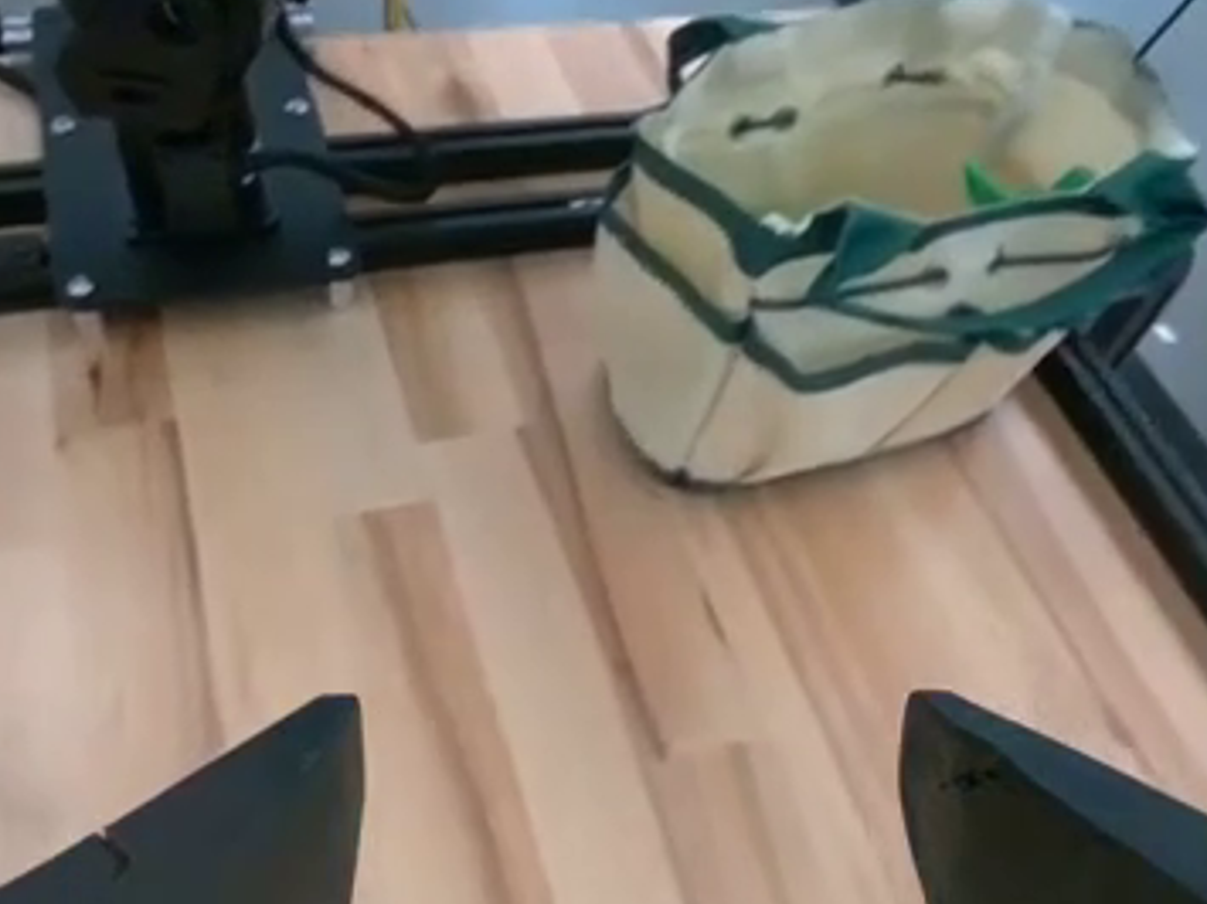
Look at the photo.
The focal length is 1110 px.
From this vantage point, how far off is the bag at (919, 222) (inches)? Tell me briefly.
The bag at (919, 222) appears at a camera distance of 13.5 in.

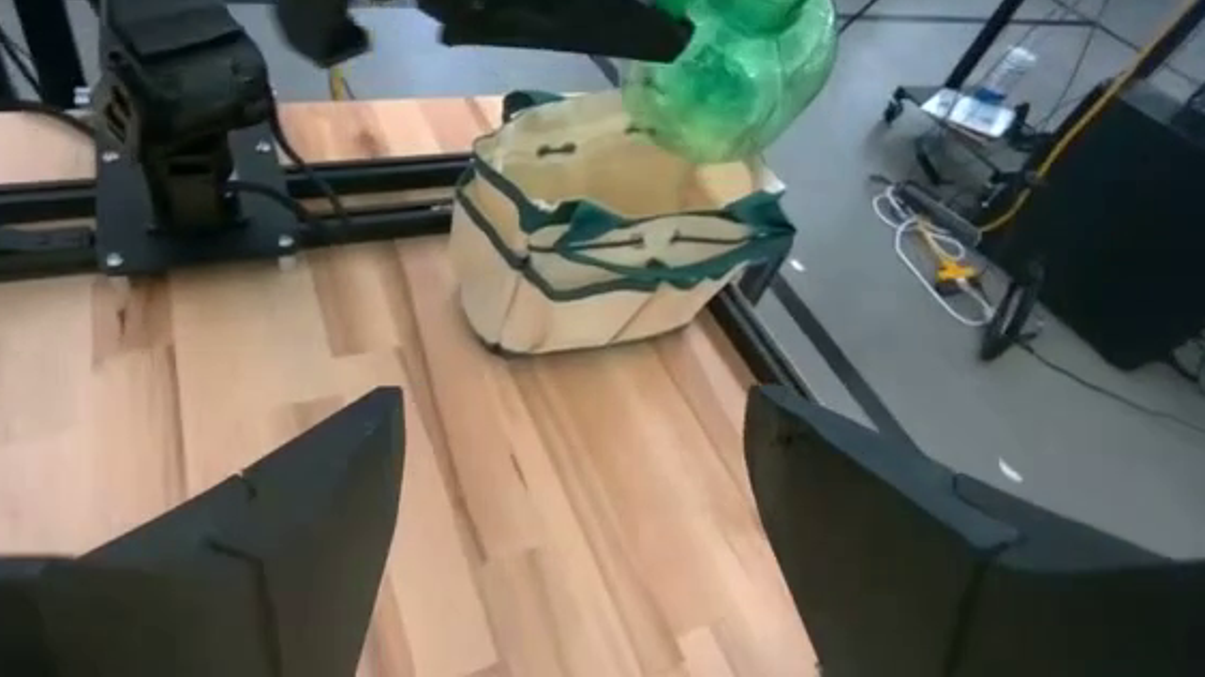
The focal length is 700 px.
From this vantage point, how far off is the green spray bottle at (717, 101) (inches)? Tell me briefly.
The green spray bottle at (717, 101) appears at a camera distance of 10.7 in.

